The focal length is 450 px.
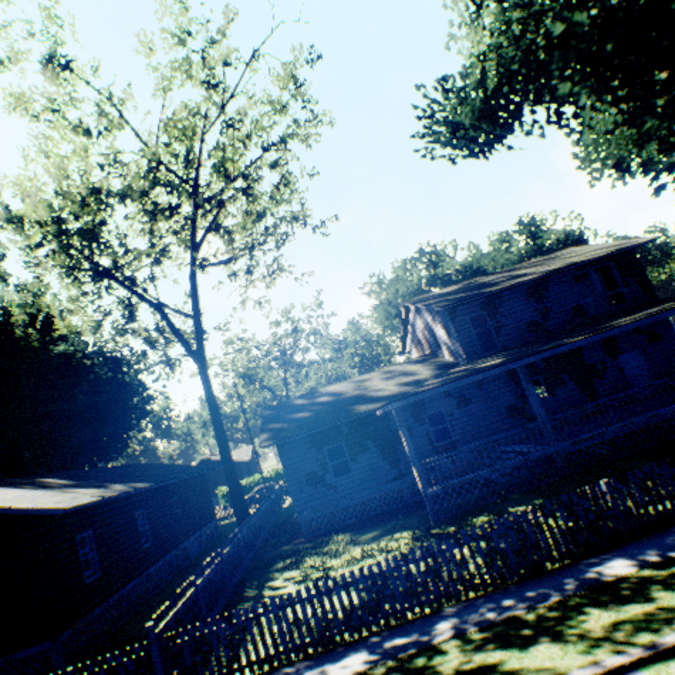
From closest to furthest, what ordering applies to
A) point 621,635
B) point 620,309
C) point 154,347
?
point 621,635
point 620,309
point 154,347

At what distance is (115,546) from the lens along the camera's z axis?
678 inches

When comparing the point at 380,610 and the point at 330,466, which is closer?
the point at 380,610

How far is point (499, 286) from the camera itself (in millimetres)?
22441

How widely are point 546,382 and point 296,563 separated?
1430 cm

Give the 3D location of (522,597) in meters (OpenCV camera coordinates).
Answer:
(3.44, 4.89, 8.60)

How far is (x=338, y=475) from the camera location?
2130cm

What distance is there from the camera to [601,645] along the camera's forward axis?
21.3ft

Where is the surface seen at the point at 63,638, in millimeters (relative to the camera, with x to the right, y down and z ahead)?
(-7897, 8684, 12558)

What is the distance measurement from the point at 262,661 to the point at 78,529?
967cm

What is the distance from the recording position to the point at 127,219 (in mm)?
27409

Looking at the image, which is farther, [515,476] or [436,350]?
[436,350]

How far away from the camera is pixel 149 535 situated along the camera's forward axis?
807 inches

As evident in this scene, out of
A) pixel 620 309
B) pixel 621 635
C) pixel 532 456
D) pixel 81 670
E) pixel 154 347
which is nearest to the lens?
pixel 621 635

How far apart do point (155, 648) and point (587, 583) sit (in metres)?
8.36

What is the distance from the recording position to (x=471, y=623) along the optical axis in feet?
27.0

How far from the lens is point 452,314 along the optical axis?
22942mm

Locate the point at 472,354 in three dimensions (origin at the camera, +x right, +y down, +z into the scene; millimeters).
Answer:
(6552, 878, 22539)

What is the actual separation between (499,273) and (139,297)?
23416 millimetres

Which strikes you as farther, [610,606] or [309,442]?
[309,442]

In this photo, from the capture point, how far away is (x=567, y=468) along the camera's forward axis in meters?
16.6

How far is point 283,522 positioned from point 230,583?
1208 cm

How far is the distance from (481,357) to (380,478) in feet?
25.0
